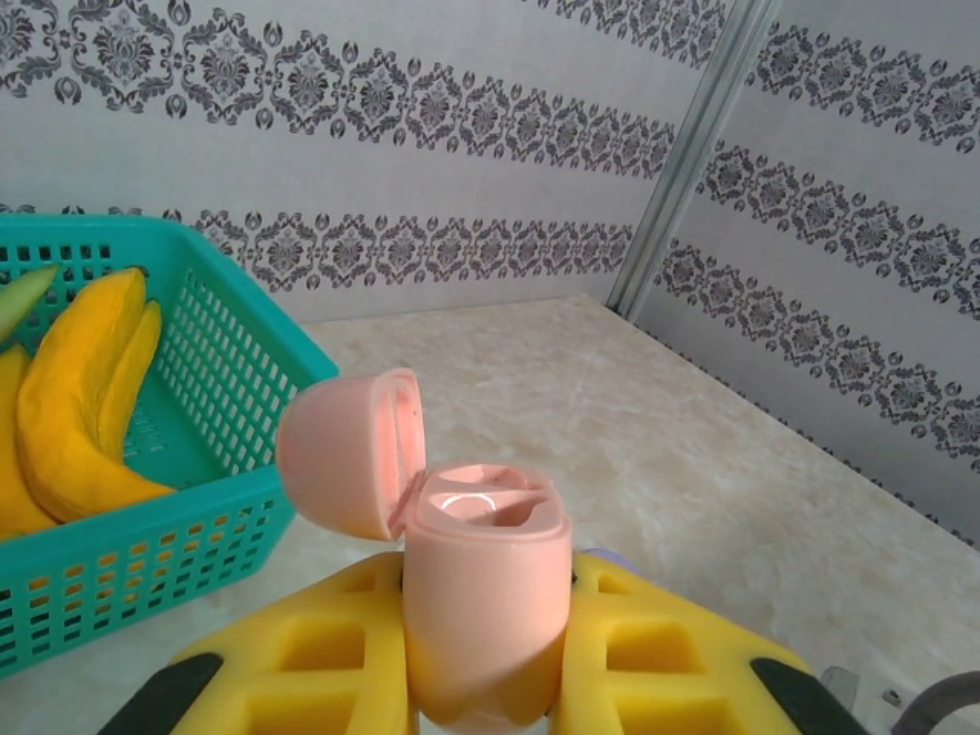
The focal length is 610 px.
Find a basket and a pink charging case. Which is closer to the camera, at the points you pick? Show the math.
Basket: at (80, 581), depth ≈ 21.9 cm
Pink charging case: at (501, 613), depth ≈ 6.8 cm
Comparison: 6.8 < 21.9
Closer to the camera: pink charging case
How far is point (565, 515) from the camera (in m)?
0.08
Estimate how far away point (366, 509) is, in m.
0.08
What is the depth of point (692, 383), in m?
0.68
